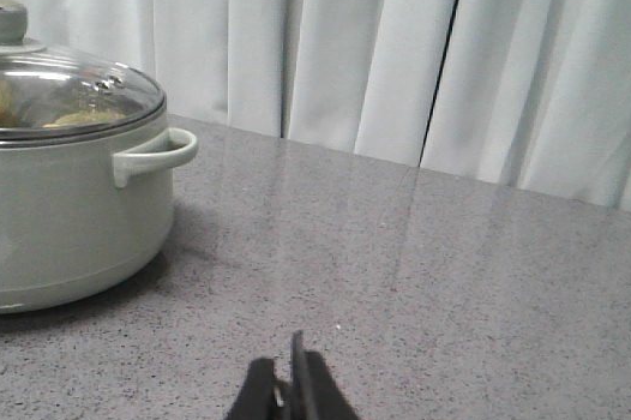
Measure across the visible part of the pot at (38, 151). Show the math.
True size ≈ 19.1 cm
Edges: (47, 48), (47, 306)
Apparent size = 306 − 48 = 258 px
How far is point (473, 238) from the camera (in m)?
0.618
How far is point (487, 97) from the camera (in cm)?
74.1
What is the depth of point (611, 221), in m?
0.699
